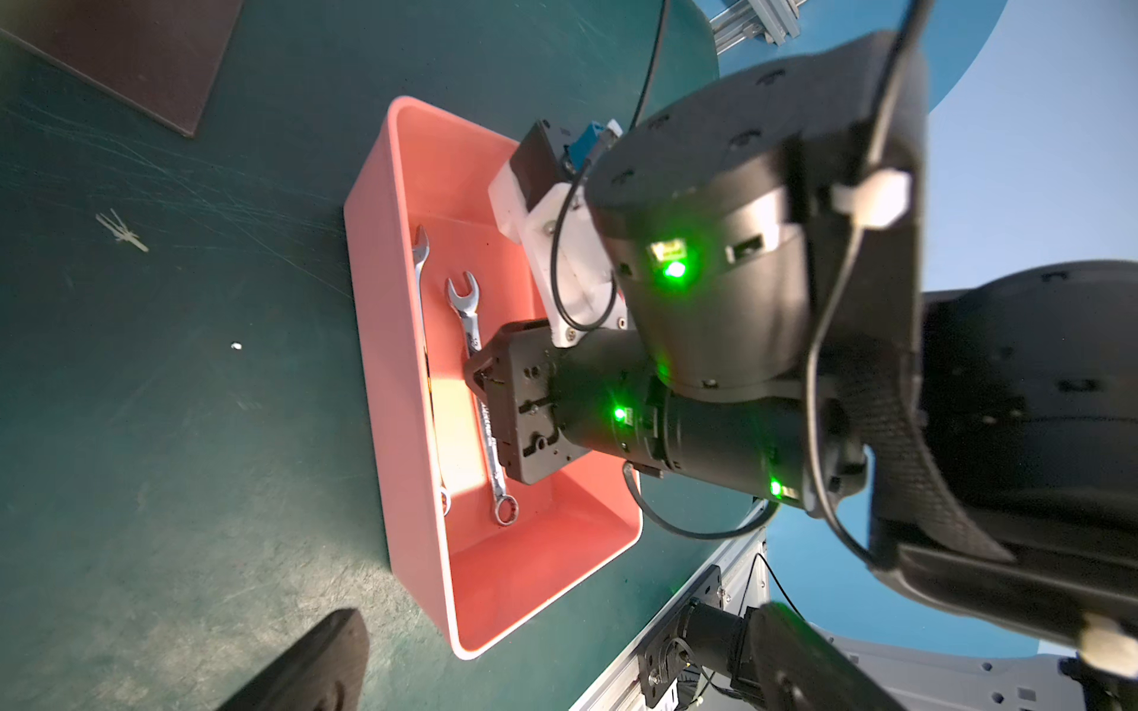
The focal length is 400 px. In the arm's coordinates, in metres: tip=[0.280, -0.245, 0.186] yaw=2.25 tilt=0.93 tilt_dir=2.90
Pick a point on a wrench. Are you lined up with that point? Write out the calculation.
Wrench: pixel (464, 304)
Spot straight below the gripper: (330, 480)
Gap right in the image ≈ 0.077 m
Gap up in the image ≈ 0.097 m
Image right, in the arm's axes = (cos(yaw), sin(yaw)) = (cos(2.25), sin(2.25)) = (-0.628, 0.778)
Image up, in the arm's axes = (-sin(yaw), cos(yaw)) = (-0.778, -0.628)
Move = gap right × image right + gap up × image up = 0.077 × (-0.628, 0.778) + 0.097 × (-0.778, -0.628) = (-0.124, -0.001) m
Goal = tip + move = (0.280, -0.245) + (-0.124, -0.001) = (0.156, -0.246) m
Length of the move = √((-0.124)² + (-0.001)²) = 0.124 m
Lined up (within 0.02 m)? 0.124 ≥ 0.02, so no
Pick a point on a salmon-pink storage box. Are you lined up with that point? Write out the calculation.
Salmon-pink storage box: pixel (483, 573)
Spot straight below the gripper: (330, 480)
Gap right in the image ≈ 0.076 m
Gap up in the image ≈ -0.062 m
Image right, in the arm's axes = (cos(yaw), sin(yaw)) = (cos(2.25), sin(2.25)) = (-0.628, 0.778)
Image up, in the arm's axes = (-sin(yaw), cos(yaw)) = (-0.778, -0.628)
Move = gap right × image right + gap up × image up = 0.076 × (-0.628, 0.778) + (-0.062) × (-0.778, -0.628) = (0.001, 0.098) m
Goal = tip + move = (0.280, -0.245) + (0.001, 0.098) = (0.281, -0.147) m
Length of the move = √(0.001² + 0.098²) = 0.098 m
Lined up (within 0.02 m)? 0.098 ≥ 0.02, so no
